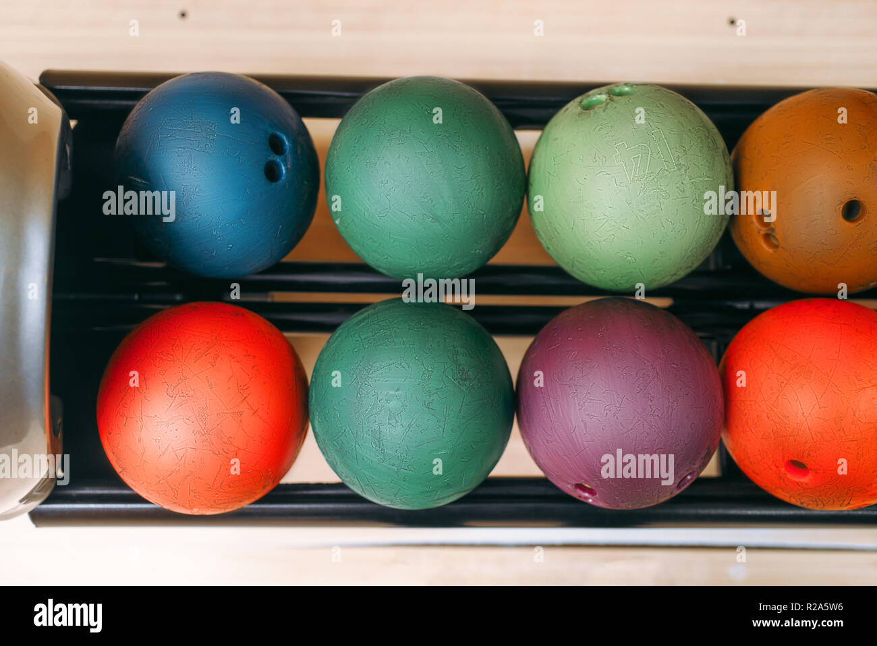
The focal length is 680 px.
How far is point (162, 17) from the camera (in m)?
1.002
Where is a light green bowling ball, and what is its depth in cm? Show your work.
Pixel: (627, 186)
Edges: (596, 286), (660, 88)
Size in the image = √((660 - 596)² + (286 - 88)²) = 208 px
Physical size ≈ 20.9 cm
Distance from the camera = focal length × physical size / size in the image = 680 × 20.9 / 208 = 68.3 cm
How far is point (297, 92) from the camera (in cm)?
85.5
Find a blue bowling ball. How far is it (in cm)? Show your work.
Pixel: (216, 174)
Edges: (150, 93), (283, 254)
Size in the image = √((283 - 150)² + (254 - 93)²) = 209 px
Physical size ≈ 22.4 cm
Distance from the camera = focal length × physical size / size in the image = 680 × 22.4 / 209 = 72.9 cm
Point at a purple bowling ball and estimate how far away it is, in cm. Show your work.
Pixel: (619, 404)
Edges: (556, 316), (681, 490)
Size in the image = √((681 - 556)² + (490 - 316)²) = 214 px
Physical size ≈ 21.5 cm
Distance from the camera = focal length × physical size / size in the image = 680 × 21.5 / 214 = 68.3 cm
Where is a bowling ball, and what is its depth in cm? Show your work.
Pixel: (202, 408)
Edges: (129, 485), (278, 331)
Size in the image = √((278 - 129)² + (485 - 331)²) = 214 px
Physical size ≈ 22.3 cm
Distance from the camera = focal length × physical size / size in the image = 680 × 22.3 / 214 = 70.9 cm
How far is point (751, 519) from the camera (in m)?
0.839
